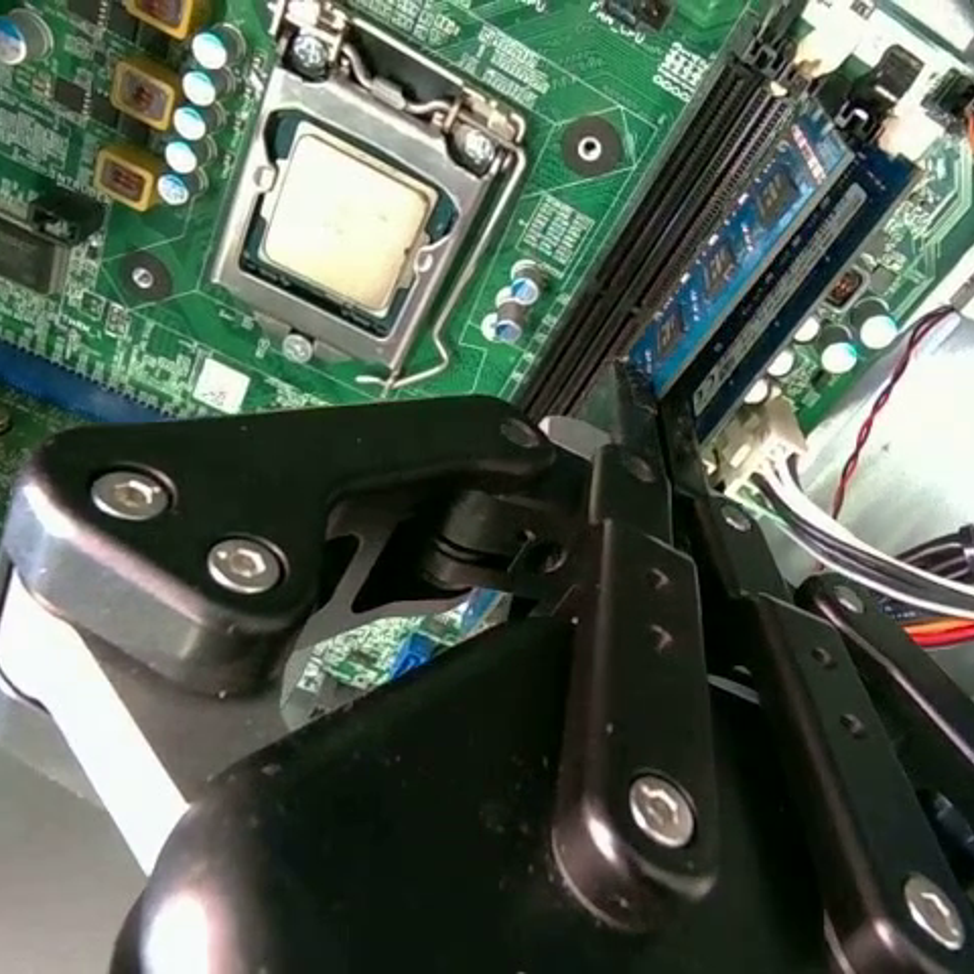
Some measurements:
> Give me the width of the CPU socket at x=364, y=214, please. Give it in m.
0.050m wide.
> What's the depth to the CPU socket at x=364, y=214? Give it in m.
The depth is 0.166m.
